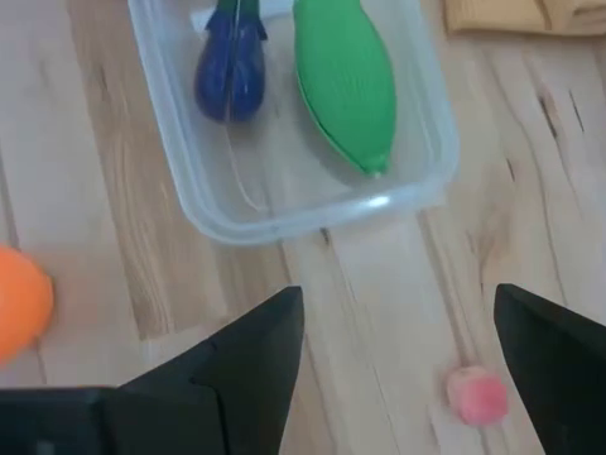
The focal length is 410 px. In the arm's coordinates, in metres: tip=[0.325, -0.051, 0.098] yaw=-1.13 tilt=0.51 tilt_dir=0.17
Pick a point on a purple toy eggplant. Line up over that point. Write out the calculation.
Purple toy eggplant: at (229, 82)
Where the gripper would land: (349, 294)
Error right in the image: about -0.061 m
Error up in the image: about 0.097 m
Image right, in the arm's axes = (cos(yaw), sin(yaw)) = (cos(-1.13), sin(-1.13)) = (0.427, -0.904)
Image up, in the arm's axes = (-sin(yaw), cos(yaw)) = (0.904, 0.427)
Move = error right * image right + error up * image up = -0.061 * (0.427, -0.904) + 0.097 * (0.904, 0.427) = (0.062, 0.097) m
New position = tip + move = (0.325, -0.051) + (0.062, 0.097) = (0.387, 0.046) m
Distance to move = sqrt(0.062^2 + 0.097^2) = 0.115 m
Lined up before moving (within 0.02 m)? 0.115 >= 0.02, so no
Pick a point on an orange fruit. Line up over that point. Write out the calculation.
Orange fruit: at (4, 295)
Where the gripper would land: (349, 294)
Error right in the image: about -0.144 m
Error up in the image: about 0.000 m
Image right, in the arm's axes = (cos(yaw), sin(yaw)) = (cos(-1.13), sin(-1.13)) = (0.427, -0.904)
Image up, in the arm's axes = (-sin(yaw), cos(yaw)) = (0.904, 0.427)
Move = error right * image right + error up * image up = -0.144 * (0.427, -0.904) + 0.000 * (0.904, 0.427) = (-0.061, 0.130) m
New position = tip + move = (0.325, -0.051) + (-0.061, 0.130) = (0.264, 0.079) m
Distance to move = sqrt((-0.061)^2 + 0.130^2) = 0.144 m
Lined up before moving (within 0.02 m)? 0.144 >= 0.02, so no
